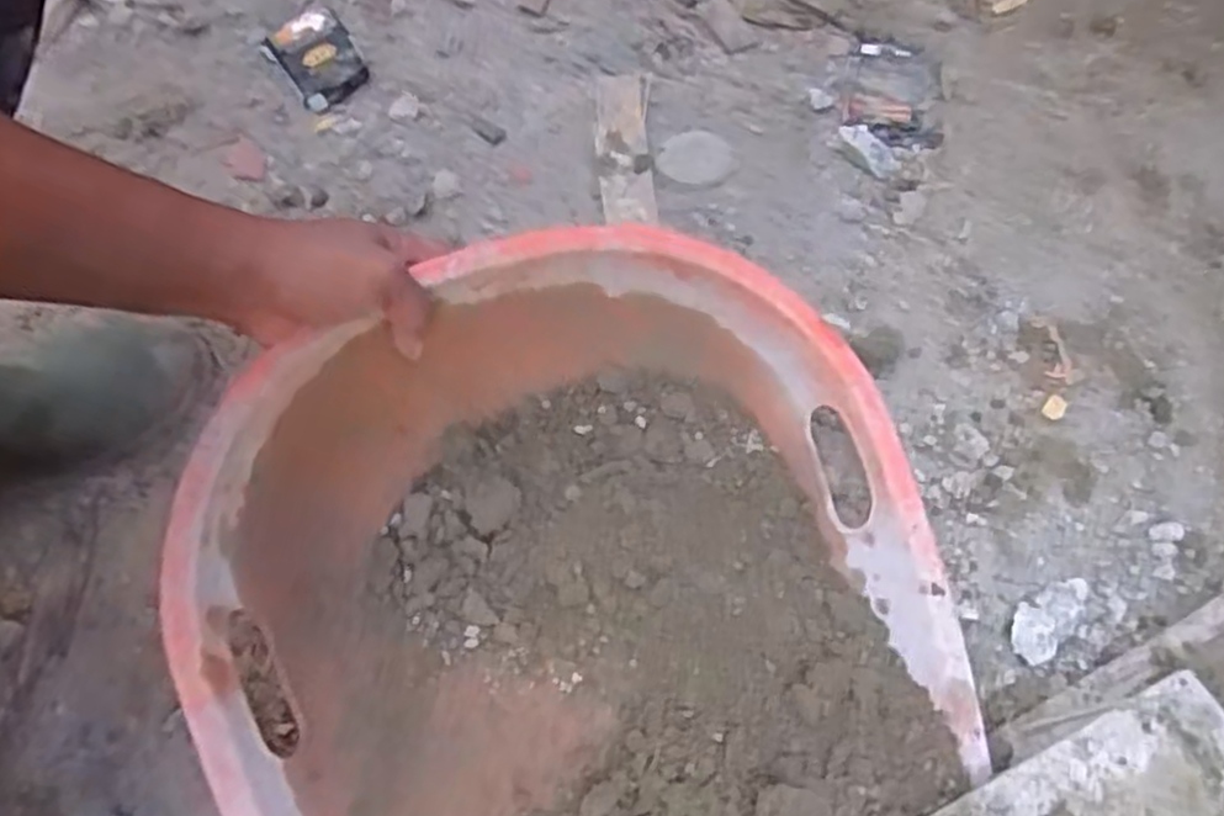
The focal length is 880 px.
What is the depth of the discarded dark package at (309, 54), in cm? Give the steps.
Endpoints: (289, 20), (348, 98)
True span ≈ 9.1 cm
Span in pixels = √((348 − 289)² + (98 − 20)²) = 98 px
Distance = focal length × true span ÷ span in pixels = 880 × 9.1 ÷ 98 = 81.7 cm
